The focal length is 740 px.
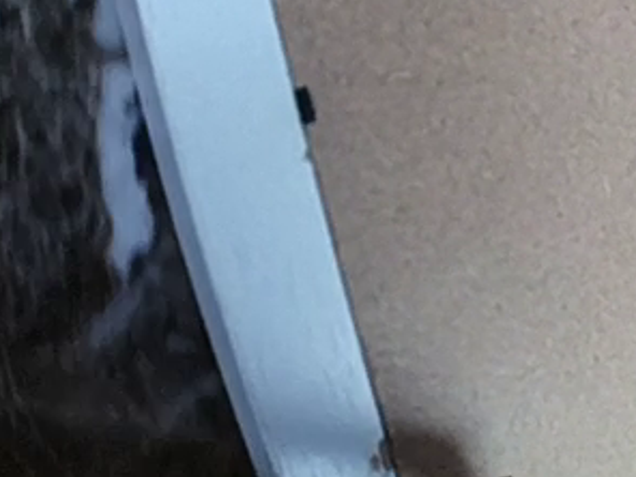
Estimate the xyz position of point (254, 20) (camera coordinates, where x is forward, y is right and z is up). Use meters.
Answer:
(0.090, -0.008, 0.027)

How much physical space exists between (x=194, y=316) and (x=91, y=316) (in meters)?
0.014

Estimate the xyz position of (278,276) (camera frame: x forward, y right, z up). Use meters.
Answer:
(0.094, -0.005, -0.005)

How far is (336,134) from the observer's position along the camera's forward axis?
0.316ft

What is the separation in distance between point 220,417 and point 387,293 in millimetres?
29

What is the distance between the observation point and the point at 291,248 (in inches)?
3.71

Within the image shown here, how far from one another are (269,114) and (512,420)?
0.065 meters

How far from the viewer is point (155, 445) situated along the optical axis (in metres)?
0.097

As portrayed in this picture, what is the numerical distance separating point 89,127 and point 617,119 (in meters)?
0.086

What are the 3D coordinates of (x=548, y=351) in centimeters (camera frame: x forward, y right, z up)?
(11.8, 3.8, -1.9)

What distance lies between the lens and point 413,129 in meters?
0.102

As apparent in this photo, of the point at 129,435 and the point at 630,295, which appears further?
the point at 630,295

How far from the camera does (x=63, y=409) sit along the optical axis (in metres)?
0.092

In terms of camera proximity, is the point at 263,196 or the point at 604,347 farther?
the point at 604,347

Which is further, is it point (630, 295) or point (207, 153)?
point (630, 295)

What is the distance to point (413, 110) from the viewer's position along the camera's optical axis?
0.101 m

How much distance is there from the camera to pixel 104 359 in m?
0.093

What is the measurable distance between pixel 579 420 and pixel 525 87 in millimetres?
60

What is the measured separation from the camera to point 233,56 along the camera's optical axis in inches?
3.50

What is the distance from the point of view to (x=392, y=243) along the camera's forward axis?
0.334 feet

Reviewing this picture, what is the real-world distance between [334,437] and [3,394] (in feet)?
0.144
